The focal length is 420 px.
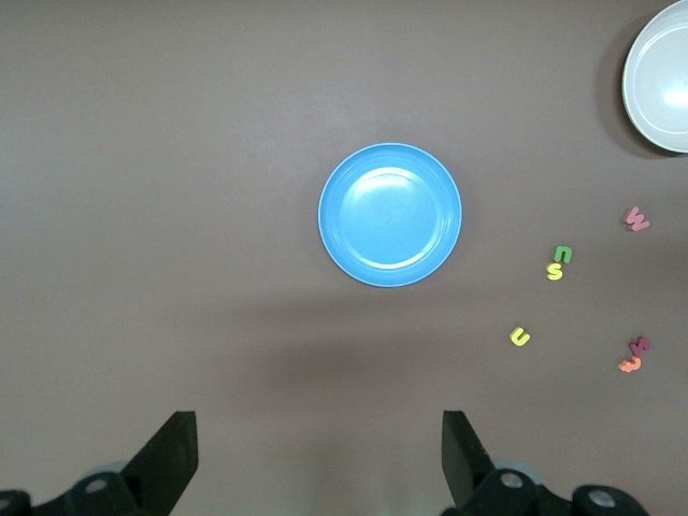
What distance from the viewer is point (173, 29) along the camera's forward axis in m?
0.557

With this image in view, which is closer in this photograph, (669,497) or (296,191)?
(296,191)

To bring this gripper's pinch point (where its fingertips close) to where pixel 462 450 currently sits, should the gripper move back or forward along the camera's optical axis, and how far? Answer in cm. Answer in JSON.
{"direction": "back", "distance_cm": 4.3}

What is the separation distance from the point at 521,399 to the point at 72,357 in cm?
69.1

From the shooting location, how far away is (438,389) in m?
0.638

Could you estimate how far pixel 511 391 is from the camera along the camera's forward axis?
2.100 ft

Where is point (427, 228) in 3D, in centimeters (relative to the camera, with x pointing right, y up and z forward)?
(11.4, 4.9, 59.3)

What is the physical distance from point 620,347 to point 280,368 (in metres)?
0.521

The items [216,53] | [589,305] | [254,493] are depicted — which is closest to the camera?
[216,53]

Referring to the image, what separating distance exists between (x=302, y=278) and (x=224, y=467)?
1.082ft

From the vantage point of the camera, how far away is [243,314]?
61.8 cm

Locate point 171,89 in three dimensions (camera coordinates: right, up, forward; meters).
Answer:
(-0.242, 0.238, 0.569)

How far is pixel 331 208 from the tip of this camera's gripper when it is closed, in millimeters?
439

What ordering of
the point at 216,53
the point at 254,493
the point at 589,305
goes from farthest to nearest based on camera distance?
1. the point at 254,493
2. the point at 589,305
3. the point at 216,53

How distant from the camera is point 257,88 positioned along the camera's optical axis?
57.0 cm

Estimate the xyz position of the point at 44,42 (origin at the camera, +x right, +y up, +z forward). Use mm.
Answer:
(-408, 297, 558)

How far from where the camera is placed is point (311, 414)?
2.109 ft

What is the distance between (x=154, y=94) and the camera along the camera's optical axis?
56.9 cm

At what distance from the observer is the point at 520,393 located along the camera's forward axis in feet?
2.102

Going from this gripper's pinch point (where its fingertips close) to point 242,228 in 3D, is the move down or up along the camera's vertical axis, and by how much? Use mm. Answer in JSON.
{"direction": "up", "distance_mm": 112}

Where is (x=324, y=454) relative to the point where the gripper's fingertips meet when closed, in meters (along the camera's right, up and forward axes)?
(-0.026, -0.239, 0.489)

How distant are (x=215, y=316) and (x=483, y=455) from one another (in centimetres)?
55.4

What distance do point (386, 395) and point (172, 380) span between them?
0.328m

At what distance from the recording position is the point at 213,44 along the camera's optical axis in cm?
56.0

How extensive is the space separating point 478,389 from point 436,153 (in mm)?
362

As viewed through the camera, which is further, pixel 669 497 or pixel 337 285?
pixel 669 497

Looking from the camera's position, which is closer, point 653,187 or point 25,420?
point 653,187
